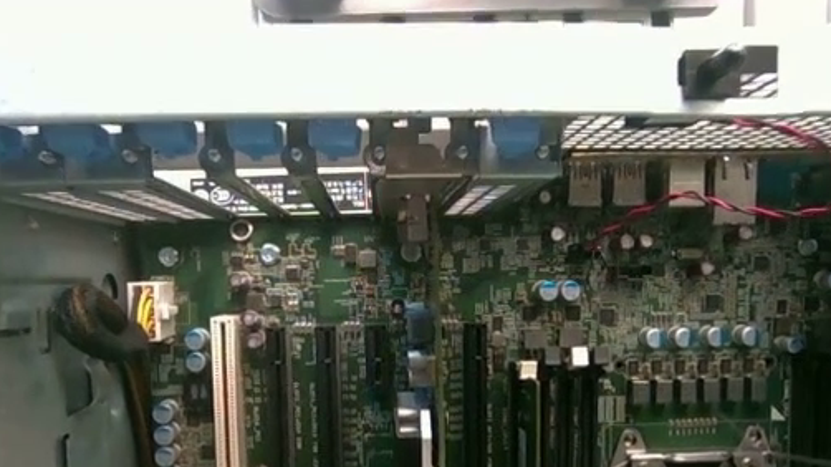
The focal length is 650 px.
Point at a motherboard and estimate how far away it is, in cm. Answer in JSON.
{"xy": [558, 370], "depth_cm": 26.8}
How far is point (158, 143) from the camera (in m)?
0.151
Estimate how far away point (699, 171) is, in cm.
24.5
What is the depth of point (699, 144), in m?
0.229
